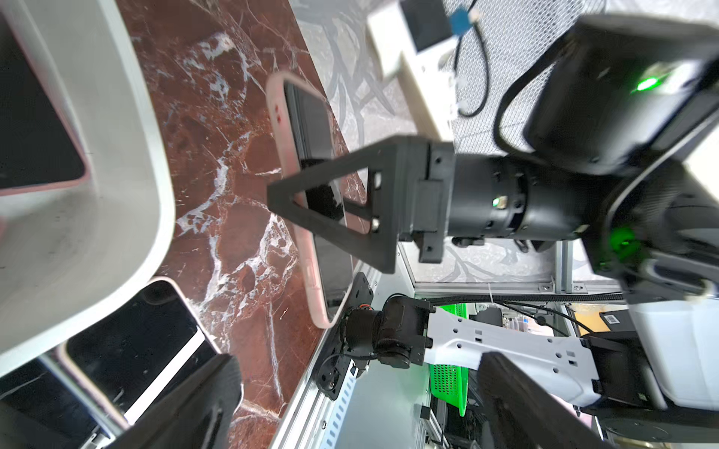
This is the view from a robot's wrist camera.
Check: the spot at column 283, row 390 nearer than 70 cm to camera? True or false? True
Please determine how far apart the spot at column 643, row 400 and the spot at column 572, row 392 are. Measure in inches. Roughly 2 in
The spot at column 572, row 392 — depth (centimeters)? Roughly 29 cm
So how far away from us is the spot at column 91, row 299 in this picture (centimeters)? Roughly 13 cm
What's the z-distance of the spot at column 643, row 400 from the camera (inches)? Roughly 10 in
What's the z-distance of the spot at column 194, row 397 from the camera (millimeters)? Roughly 73 mm
